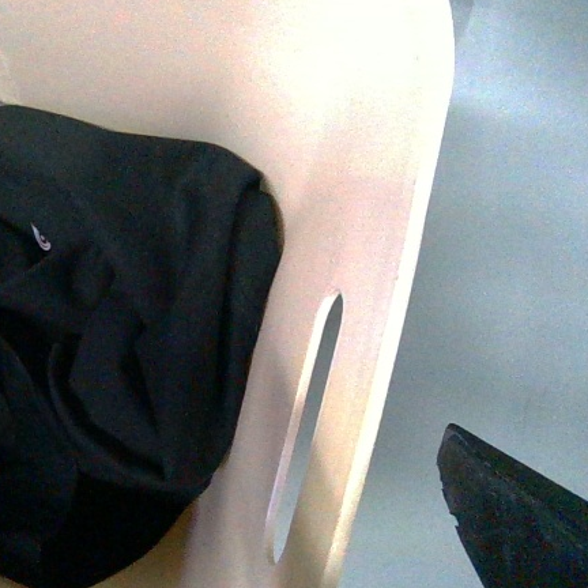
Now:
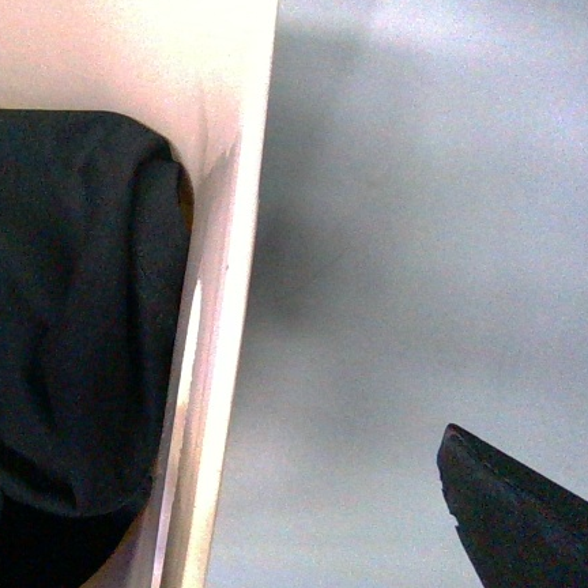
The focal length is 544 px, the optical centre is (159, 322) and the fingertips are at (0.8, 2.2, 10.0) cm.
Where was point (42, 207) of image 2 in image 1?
[151, 220]
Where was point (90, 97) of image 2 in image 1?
[199, 130]
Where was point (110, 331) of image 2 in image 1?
[205, 333]
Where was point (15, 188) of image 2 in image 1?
[127, 201]
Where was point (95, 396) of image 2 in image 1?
[189, 387]
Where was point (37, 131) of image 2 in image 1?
[149, 154]
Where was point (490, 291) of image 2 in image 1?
[521, 335]
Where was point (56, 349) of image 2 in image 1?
[154, 344]
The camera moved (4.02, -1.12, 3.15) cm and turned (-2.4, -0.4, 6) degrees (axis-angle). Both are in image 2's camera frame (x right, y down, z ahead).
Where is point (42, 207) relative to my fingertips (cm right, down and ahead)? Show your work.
Same point in image 1: (151, 220)
Lens distortion: small
Without the rotation = (151, 220) rotated by (2.4, 0.4, -6) degrees = (143, 197)
Disparity in x = 143 - 42 = 101 px
Pixels from centre = 143 - 159 = -16 px
Depth = (focal length * move right - pixels from centre * move ahead) / disparity = (544 * 4.02 - (-16) * 3.15) / 101 = (2186.88 - (-50.4)) / 101 = 2237.28 / 101 = 22.2 cm
Right of the camera = (x - centre x) * depth / focal length = (42 - 159) * 22.2 / 544 = -4.8 cm
Down from the camera = (y - centre y) * depth / focal length = (207 - 322) * 22.2 / 544 = -4.7 cm
Offset = (right, down, depth) - fingertips = (-4.8, -4.7, 22.2) - (0.8, 2.2, 10.0) = (-5.6, -6.9, 12.2) cm
Between the fingers? no
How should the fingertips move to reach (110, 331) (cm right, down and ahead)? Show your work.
Same point in image 1: (205, 333)
Lens distortion: small
Without the rotation = (205, 333) rotated by (2.4, 0.4, -6) degrees = (209, 305)
Disparity in x = 209 - 110 = 99 px
Pixels from centre = 209 - 159 = 50 px
Depth = (focal length * move right - pixels from centre * move ahead) / disparity = (544 * 4.02 - 50 * 3.15) / 99 = (2186.88 - 157.5) / 99 = 2029.38 / 99 = 20.5 cm
Right of the camera = (x - centre x) * depth / focal length = (110 - 159) * 20.5 / 544 = -1.8 cm
Down from the camera = (y - centre y) * depth / focal length = (331 - 322) * 20.5 / 544 = 0.3 cm
Offset = (right, down, depth) - fingertips = (-1.8, 0.3, 20.5) - (0.8, 2.2, 10.0) = (-2.6, -1.9, 10.5) cm
Between the fingers? no
